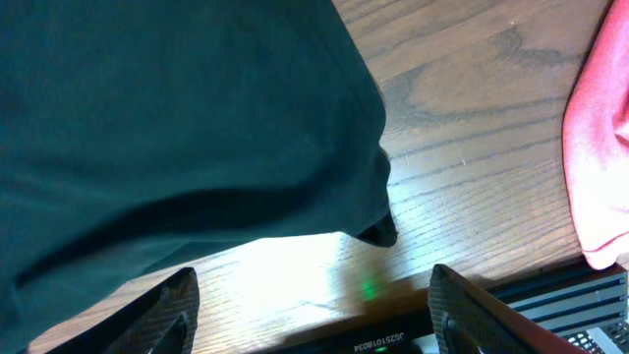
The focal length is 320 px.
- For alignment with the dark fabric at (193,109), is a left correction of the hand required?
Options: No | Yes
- Yes
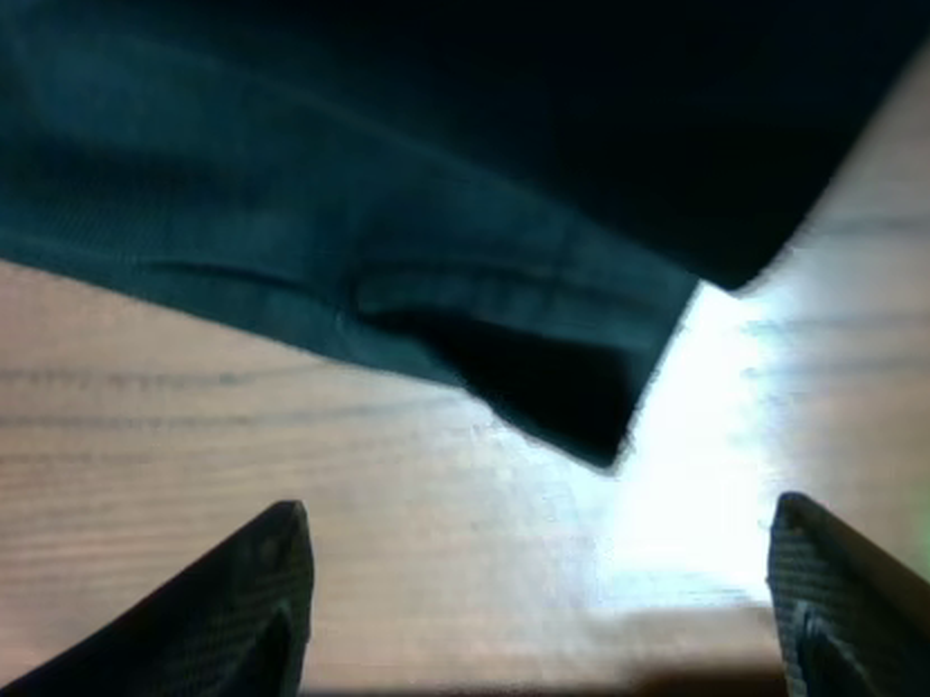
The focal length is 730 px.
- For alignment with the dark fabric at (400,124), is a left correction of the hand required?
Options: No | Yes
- Yes
